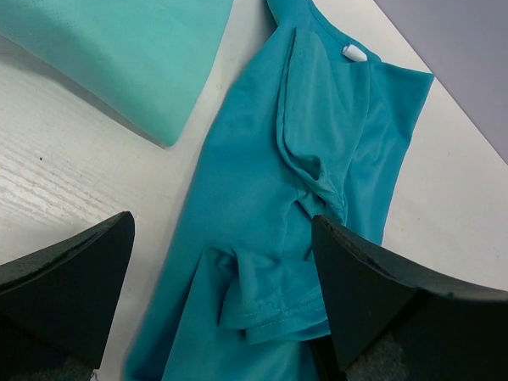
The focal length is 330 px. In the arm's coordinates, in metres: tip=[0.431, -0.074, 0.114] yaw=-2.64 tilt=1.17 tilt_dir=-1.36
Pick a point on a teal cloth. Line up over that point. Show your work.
Teal cloth: at (136, 37)
Spot straight below the gripper: (150, 228)
Gap right in the image ≈ -0.032 m
Gap up in the image ≈ 0.108 m
Image right, in the arm's axes = (cos(yaw), sin(yaw)) = (cos(-2.64), sin(-2.64)) = (-0.877, -0.481)
Image up, in the arm's axes = (-sin(yaw), cos(yaw)) = (0.481, -0.877)
Move = gap right * image right + gap up * image up = -0.032 * (-0.877, -0.481) + 0.108 * (0.481, -0.877) = (0.080, -0.079) m
New position = tip + move = (0.431, -0.074) + (0.080, -0.079) = (0.511, -0.153) m
Length of the move = sqrt(0.080^2 + (-0.079)^2) = 0.112 m
Already lined up (within 0.02 m)? 0.112 >= 0.02, so no
